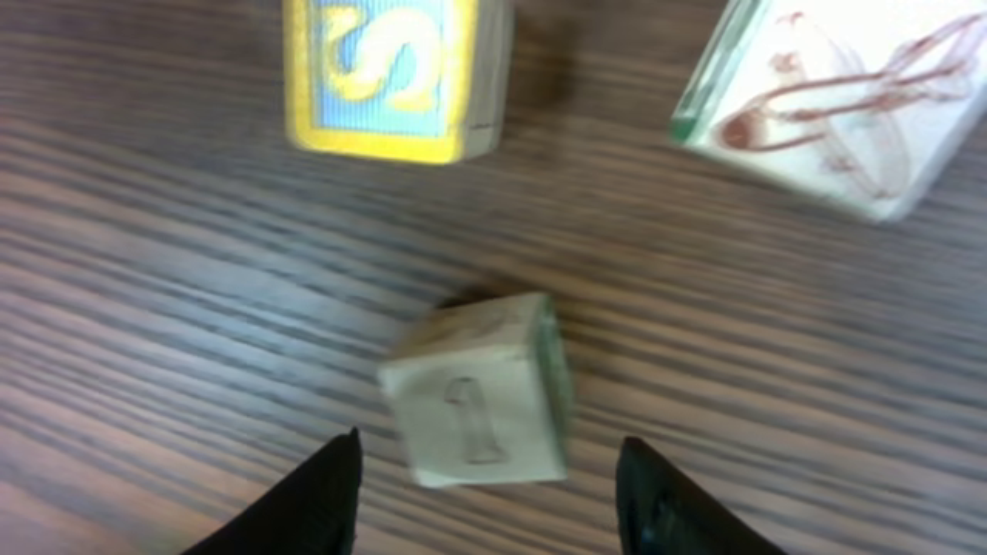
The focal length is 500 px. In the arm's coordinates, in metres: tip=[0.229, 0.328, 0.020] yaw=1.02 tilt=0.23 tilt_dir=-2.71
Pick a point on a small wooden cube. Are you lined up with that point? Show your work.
Small wooden cube: at (474, 376)
Spot straight below the gripper: (491, 447)
Error right in the picture ≈ -0.004 m
Error up in the picture ≈ 0.015 m
Picture right, in the arm's axes = (cos(yaw), sin(yaw)) = (cos(1.02), sin(1.02)) = (0.523, 0.852)
Picture up, in the arm's axes = (-sin(yaw), cos(yaw)) = (-0.852, 0.523)
Move = error right · picture right + error up · picture up = -0.004 · (0.523, 0.852) + 0.015 · (-0.852, 0.523) = (-0.015, 0.004) m
Goal = tip + move = (0.229, 0.328) + (-0.015, 0.004) = (0.214, 0.332) m
Length of the move = √((-0.015)² + 0.004²) = 0.016 m
Lined up (within 0.02 m)? 0.016 < 0.02, so yes
